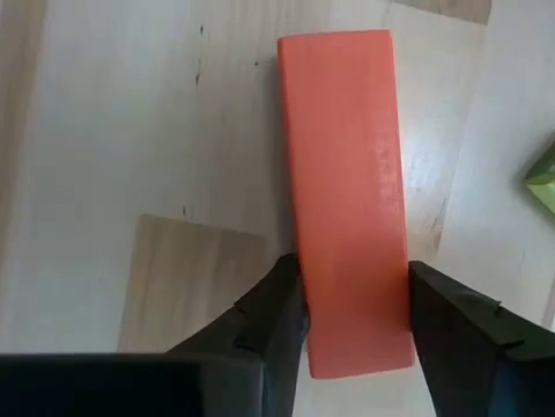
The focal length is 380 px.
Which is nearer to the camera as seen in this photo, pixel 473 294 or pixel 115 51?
pixel 473 294

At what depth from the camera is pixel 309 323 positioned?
9.6 centimetres

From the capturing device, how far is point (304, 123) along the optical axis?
0.300ft

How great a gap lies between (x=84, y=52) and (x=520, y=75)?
12.5 centimetres

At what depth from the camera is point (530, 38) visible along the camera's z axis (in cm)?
10.3

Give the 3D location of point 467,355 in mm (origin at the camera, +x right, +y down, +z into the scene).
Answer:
(34, 26, 64)

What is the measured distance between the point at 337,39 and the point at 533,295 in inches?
3.81

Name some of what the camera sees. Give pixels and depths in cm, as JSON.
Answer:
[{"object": "long red block", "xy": [343, 187], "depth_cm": 9.2}]

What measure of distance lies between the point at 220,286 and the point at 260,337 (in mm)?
50

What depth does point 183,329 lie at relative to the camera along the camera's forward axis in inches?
4.48

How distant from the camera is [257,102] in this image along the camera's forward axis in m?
0.11

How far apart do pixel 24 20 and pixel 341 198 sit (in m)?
0.10

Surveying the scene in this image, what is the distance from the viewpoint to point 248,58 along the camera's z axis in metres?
0.11

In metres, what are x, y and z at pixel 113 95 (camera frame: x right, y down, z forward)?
(-0.045, -0.031, 0.109)

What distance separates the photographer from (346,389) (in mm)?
114

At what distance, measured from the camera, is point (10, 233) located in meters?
0.11
